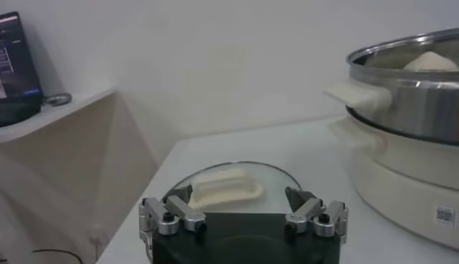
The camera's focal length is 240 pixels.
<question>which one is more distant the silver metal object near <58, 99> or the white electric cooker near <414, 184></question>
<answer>The silver metal object is farther.</answer>
